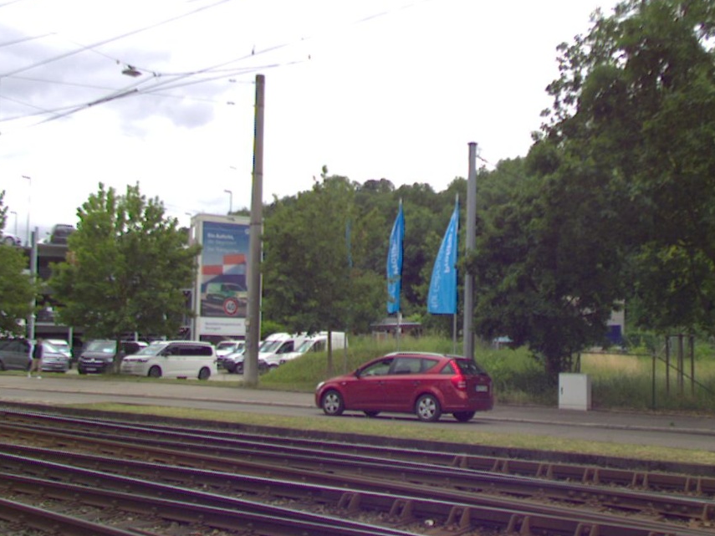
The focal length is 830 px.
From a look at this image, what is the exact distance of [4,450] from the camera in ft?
38.5

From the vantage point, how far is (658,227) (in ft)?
63.1

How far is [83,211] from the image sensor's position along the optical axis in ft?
124

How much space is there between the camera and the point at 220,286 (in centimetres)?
6432

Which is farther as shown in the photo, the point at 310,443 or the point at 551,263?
the point at 551,263

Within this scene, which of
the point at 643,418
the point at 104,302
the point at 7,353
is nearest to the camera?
the point at 643,418

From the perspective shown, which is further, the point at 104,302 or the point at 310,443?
the point at 104,302

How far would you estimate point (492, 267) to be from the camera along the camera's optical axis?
2434 cm

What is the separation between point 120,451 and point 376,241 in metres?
18.4

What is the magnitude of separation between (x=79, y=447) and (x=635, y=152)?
1339cm

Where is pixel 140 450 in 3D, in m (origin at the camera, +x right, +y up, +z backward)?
(-3.01, -2.47, -11.60)

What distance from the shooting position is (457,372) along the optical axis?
17.6m

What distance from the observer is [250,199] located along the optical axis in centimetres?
3076

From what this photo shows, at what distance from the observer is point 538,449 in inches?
459

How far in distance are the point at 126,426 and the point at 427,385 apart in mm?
6384

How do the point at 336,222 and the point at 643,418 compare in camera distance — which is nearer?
the point at 643,418

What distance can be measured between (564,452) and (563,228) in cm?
1105

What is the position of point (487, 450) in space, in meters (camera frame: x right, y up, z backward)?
(1.89, -2.55, -11.87)

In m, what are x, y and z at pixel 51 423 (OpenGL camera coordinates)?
(-5.86, -2.90, -16.08)

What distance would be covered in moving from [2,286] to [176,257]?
11.3 metres

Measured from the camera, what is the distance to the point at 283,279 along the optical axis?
2827 cm

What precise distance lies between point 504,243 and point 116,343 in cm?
1994

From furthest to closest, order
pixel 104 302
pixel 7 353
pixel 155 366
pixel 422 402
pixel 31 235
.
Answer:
1. pixel 31 235
2. pixel 7 353
3. pixel 155 366
4. pixel 104 302
5. pixel 422 402
